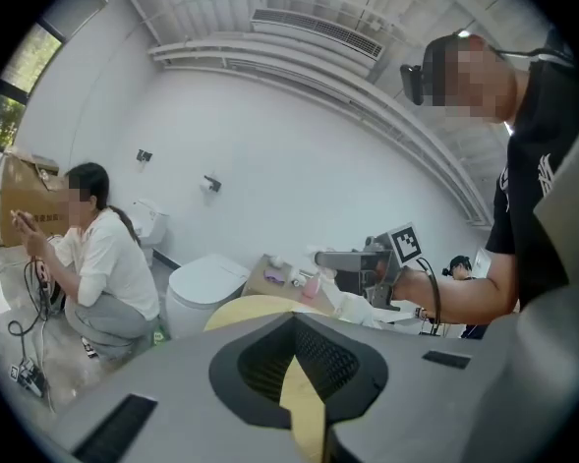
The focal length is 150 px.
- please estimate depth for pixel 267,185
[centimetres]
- Depth: 141 cm.
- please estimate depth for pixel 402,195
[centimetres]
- Depth: 150 cm.
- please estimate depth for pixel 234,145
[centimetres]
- Depth: 137 cm.
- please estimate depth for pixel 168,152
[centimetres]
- Depth: 133 cm.
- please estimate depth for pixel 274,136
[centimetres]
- Depth: 139 cm.
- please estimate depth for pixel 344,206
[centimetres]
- Depth: 147 cm.
